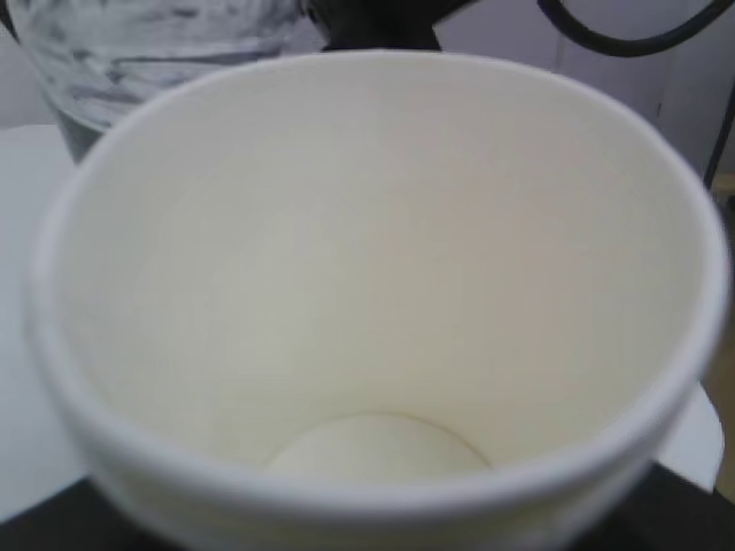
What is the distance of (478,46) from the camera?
4.887ft

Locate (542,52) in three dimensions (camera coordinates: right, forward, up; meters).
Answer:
(0.464, 1.510, 0.544)

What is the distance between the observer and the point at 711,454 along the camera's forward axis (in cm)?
22.8

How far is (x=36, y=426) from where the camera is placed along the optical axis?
0.259 m

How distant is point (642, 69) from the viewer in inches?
61.03

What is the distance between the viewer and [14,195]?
455 millimetres

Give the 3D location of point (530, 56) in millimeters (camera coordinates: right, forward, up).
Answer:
(433, 1516, 533)

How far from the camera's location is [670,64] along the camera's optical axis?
60.98 inches

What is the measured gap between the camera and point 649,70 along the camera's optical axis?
1.552m

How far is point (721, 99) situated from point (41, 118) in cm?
165.8

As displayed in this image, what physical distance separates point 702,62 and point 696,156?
1.084 feet

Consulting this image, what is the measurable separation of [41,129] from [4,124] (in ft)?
0.185

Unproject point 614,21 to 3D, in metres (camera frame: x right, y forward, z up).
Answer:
(0.609, 1.405, 0.581)

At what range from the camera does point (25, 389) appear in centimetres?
27.9

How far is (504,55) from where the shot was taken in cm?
151.0

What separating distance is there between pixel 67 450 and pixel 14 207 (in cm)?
26.6

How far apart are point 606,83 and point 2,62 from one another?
145.9cm
